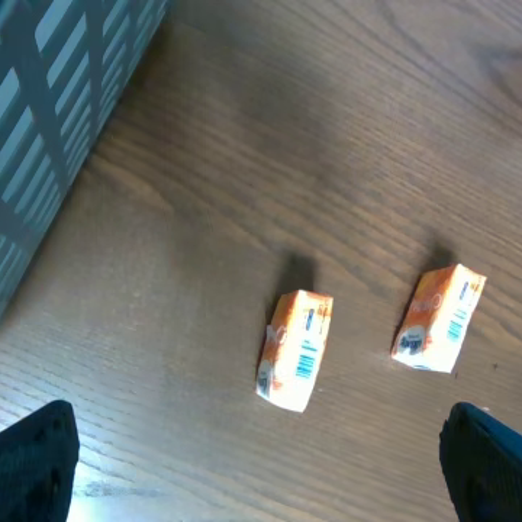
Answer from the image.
To be in line with the printed barcode near (305, 363), the fingertips should slide 1.3 in right.
The printed barcode near (305, 363) lies ahead of the gripper tips, along the gripper axis, by 6.6 in.
